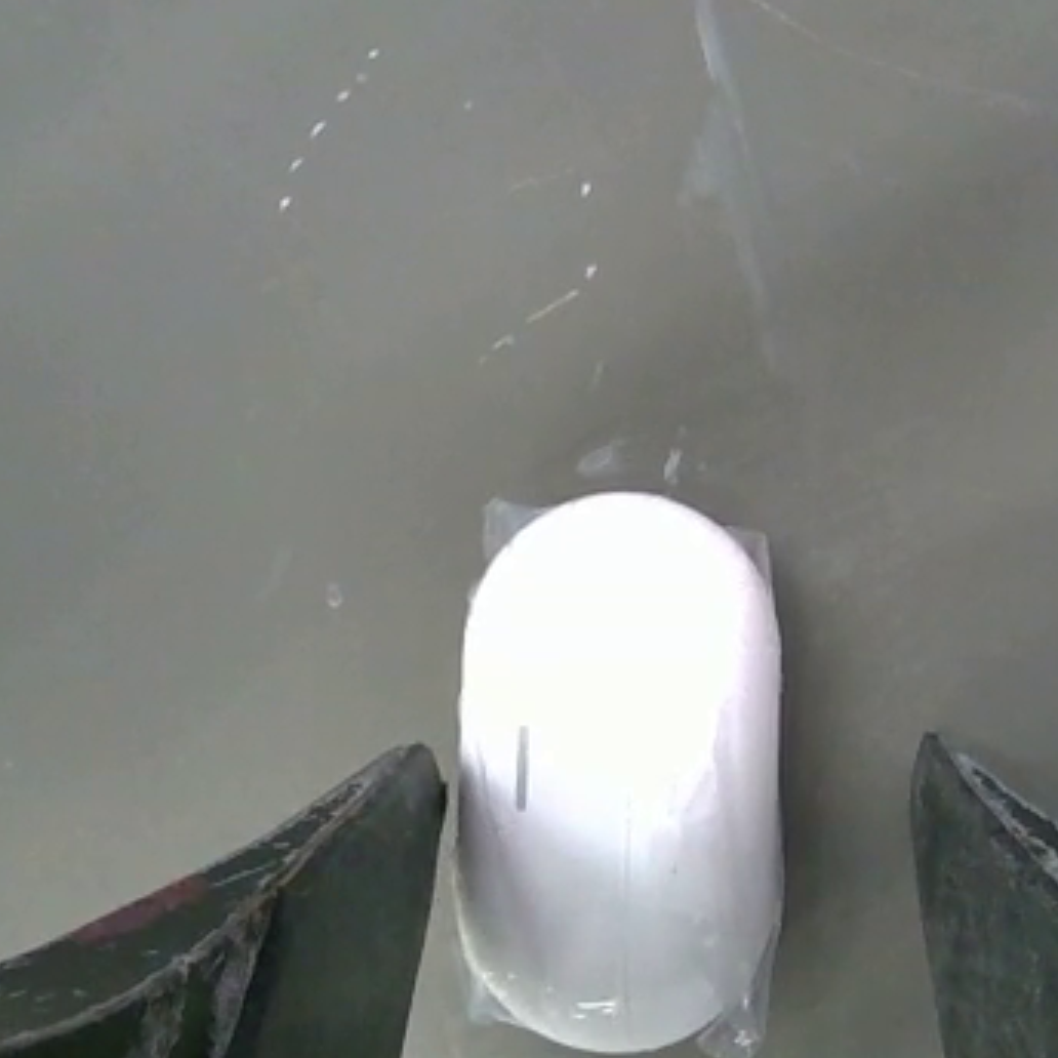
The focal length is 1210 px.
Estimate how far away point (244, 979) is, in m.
0.084
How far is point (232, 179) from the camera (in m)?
0.184
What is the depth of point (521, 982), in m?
0.137
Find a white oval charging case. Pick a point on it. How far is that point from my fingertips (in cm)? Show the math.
Where the fingertips would meet: at (676, 776), depth ≈ 14.9 cm
White oval charging case: at (622, 650), depth ≈ 13.2 cm
Forward = object depth - fingertip depth = 13.2 - 14.9 = -1.7 cm
Right of the fingertips ≈ -0.5 cm
Down from the fingertips ≈ -1.6 cm
Total distance = √(forward² + right² + down²) = √((-1.7)² + (-0.5)² + (-1.6)²) = 2.4 cm
